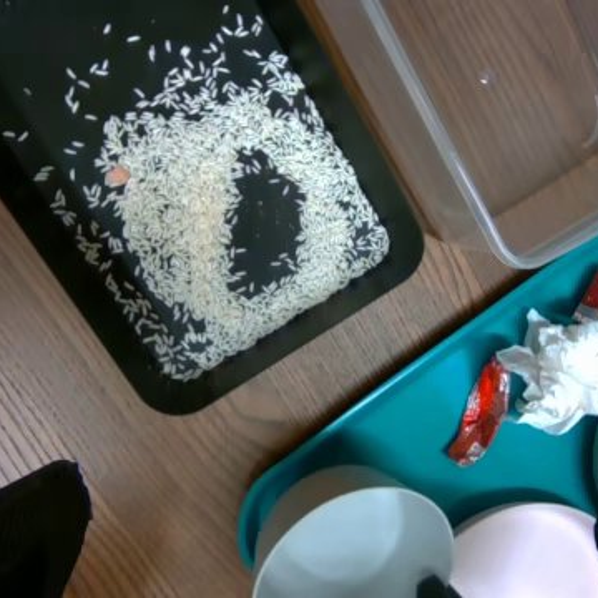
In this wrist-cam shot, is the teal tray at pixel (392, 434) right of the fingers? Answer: Yep.
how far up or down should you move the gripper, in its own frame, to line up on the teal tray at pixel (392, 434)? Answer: Down by 17.3 centimeters.
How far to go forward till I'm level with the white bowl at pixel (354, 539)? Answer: 17.4 centimeters.
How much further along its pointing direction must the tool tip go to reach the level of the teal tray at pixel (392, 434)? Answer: 22.2 centimeters.
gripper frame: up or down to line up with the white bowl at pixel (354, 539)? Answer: Down.
